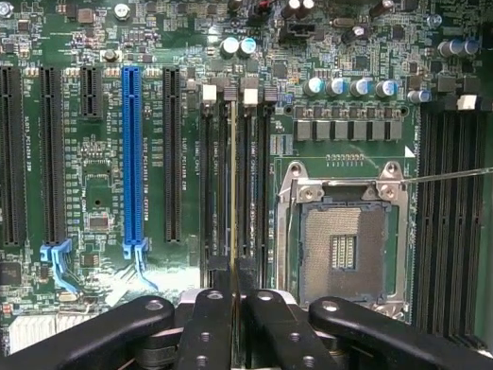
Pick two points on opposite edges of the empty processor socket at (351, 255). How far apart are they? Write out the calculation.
True size ≈ 4.8 cm
Endpoints: (302, 255), (384, 255)
Apparent size = 384 - 302 = 82 px
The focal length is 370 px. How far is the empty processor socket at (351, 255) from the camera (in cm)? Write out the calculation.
Distance = focal length * true size / apparent size = 370 * 4.8 / 82 = 21.7 cm
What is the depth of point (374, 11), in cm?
19.8
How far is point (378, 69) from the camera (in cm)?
20.4
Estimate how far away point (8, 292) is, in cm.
19.7
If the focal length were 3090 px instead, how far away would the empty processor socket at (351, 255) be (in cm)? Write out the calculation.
Distance = focal length * true size / apparent size = 3090 * 4.8 / 82 = 180.9 cm
